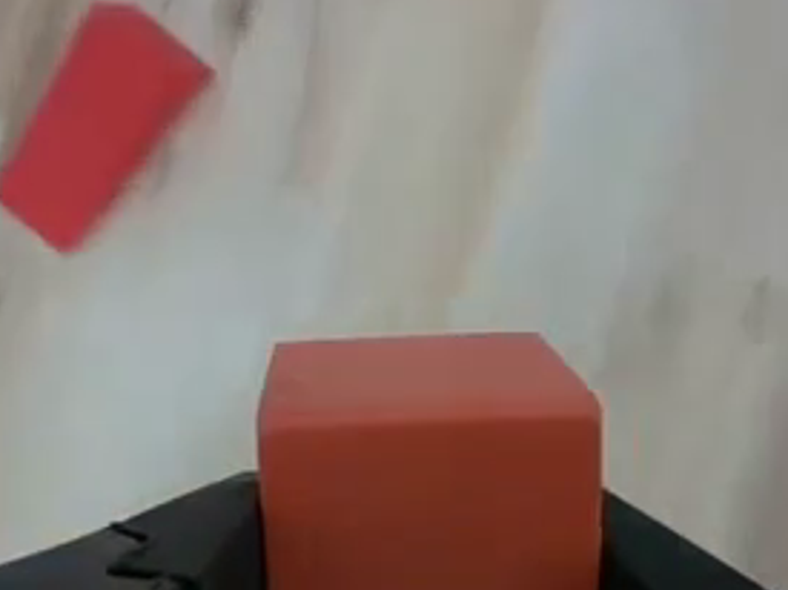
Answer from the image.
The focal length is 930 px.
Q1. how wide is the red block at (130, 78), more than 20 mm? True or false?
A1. True

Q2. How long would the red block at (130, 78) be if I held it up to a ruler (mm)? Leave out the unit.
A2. 64

